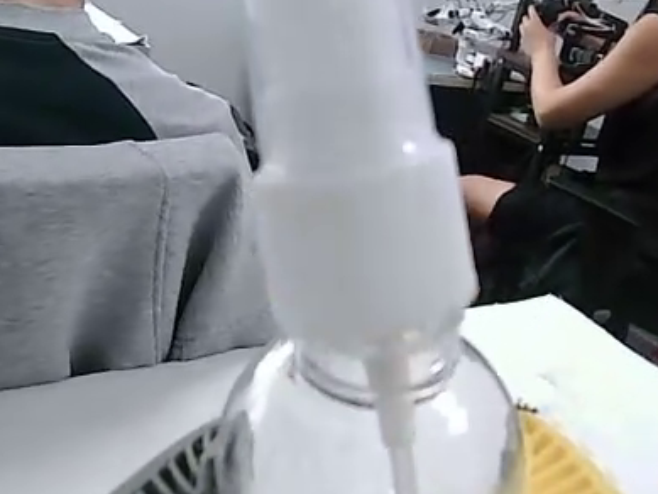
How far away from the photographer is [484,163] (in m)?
2.100

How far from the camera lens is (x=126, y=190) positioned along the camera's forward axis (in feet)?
1.641

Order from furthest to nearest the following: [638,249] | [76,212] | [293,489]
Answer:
[638,249] > [76,212] > [293,489]

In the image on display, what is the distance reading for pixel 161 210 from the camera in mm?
520

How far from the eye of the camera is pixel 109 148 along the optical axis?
0.505 m

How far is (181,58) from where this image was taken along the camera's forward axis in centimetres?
250.9

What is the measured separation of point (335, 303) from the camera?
0.273 feet

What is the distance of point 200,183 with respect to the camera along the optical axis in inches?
20.74

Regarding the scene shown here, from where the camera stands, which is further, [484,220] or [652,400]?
[484,220]

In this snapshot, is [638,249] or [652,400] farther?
[638,249]

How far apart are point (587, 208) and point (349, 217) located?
5.329 ft

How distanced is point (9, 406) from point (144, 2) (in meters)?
2.094

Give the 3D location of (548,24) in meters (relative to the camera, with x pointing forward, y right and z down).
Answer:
(1.755, 0.501, -0.506)

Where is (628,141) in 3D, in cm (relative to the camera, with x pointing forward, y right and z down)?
(156.7, 61.2, -21.6)

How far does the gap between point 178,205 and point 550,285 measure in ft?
4.402

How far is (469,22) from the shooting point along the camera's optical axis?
2179 mm

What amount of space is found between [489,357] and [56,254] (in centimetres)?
37.5

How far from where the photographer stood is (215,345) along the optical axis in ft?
1.958

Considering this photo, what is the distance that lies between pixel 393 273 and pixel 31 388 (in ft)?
1.707

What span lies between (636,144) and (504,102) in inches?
21.24

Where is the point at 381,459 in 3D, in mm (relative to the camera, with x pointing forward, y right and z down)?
(90, 6, 25)

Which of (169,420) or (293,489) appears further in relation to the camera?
(169,420)

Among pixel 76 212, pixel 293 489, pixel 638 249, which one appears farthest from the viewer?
pixel 638 249
